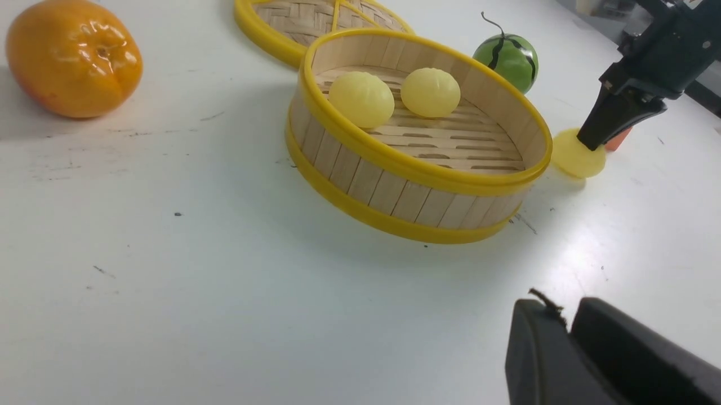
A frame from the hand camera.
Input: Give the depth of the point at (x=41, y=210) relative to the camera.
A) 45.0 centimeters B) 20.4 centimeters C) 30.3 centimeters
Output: C
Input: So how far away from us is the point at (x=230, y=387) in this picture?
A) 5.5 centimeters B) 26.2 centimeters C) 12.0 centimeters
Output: B
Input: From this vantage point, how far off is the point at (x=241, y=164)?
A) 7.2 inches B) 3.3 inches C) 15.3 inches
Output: C
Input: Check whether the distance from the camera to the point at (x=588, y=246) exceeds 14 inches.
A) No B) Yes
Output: B
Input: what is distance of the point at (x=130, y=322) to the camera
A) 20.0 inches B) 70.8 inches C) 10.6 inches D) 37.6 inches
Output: C
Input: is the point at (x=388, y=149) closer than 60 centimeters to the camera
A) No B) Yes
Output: B
